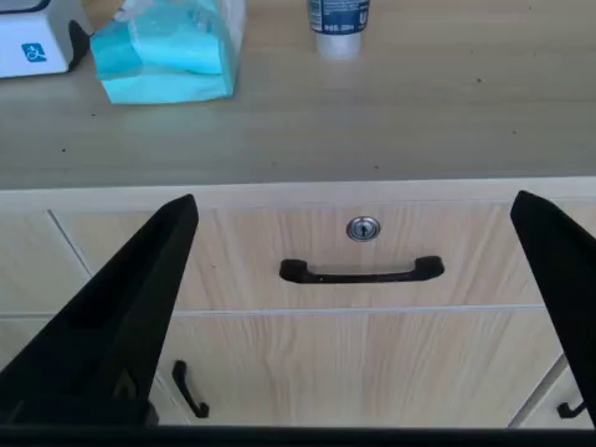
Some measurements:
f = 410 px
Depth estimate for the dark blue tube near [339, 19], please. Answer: 0.393 metres.
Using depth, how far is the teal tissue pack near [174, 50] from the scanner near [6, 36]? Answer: 0.197 metres.
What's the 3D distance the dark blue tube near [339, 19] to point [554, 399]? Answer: 0.538 metres.
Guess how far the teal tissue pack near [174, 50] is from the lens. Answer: 0.325 metres.
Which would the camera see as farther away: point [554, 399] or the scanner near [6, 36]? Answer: Point [554, 399].
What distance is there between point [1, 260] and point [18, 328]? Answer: 0.111 metres.
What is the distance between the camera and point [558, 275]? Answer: 0.093 metres.
